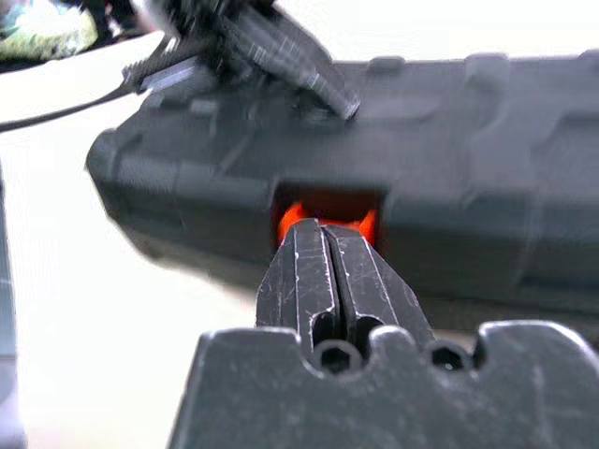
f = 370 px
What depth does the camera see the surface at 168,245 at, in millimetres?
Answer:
138 mm
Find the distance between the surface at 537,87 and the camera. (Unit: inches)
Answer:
4.8 in
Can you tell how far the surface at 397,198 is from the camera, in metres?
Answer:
0.091 m
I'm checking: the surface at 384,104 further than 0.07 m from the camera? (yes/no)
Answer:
yes
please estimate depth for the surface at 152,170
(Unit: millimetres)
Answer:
123 mm
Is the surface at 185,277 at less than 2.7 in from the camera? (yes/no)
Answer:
no
